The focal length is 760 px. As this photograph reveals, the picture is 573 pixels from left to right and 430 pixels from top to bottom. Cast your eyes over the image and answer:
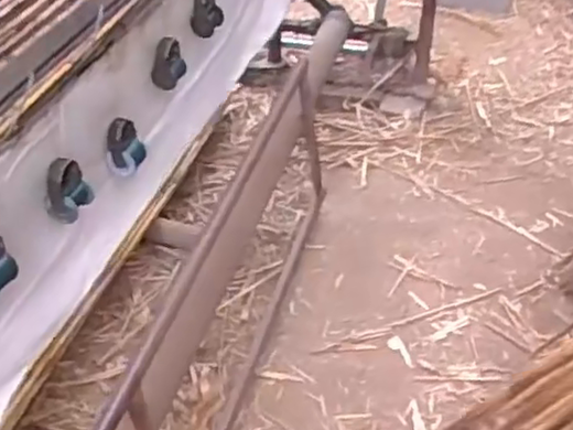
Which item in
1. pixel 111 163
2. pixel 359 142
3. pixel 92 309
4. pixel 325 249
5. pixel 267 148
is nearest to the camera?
pixel 111 163

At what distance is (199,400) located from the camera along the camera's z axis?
1453mm

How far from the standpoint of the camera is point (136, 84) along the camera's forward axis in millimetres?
1149

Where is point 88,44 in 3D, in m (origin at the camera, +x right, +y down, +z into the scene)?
(-0.247, -0.212, 0.949)

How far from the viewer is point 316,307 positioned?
1.68 m

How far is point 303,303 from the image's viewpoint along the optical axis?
1683 mm

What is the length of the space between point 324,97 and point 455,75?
1.465 feet

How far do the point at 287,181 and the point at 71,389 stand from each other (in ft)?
2.73

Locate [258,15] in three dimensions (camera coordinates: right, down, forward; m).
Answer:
(-0.064, -0.451, 1.726)

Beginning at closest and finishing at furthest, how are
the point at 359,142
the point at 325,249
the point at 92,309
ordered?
1. the point at 92,309
2. the point at 325,249
3. the point at 359,142

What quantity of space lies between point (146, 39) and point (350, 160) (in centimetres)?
109.4

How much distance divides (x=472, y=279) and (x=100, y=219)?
93.3 cm

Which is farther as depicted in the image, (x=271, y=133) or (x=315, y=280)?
(x=315, y=280)

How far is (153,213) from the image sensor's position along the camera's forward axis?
179.5cm

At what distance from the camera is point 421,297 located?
1.68m

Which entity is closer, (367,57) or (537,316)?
(537,316)

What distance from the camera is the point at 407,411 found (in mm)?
1476

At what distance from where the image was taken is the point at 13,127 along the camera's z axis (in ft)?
2.74

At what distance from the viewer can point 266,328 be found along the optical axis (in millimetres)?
1539

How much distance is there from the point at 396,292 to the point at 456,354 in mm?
191

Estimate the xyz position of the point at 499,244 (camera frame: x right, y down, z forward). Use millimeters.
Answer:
(507, 69, 1813)

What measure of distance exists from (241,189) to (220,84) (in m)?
0.29

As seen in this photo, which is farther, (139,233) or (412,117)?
(412,117)
